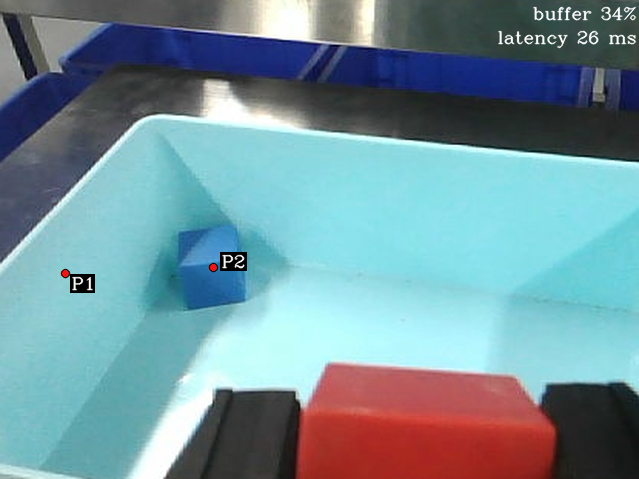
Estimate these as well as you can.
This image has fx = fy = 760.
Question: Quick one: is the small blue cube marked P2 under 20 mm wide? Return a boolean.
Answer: False

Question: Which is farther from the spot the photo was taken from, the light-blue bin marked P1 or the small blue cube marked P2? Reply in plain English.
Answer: The small blue cube, by depth.

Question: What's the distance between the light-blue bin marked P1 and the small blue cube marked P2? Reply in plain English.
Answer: Straight line: 84 mm.

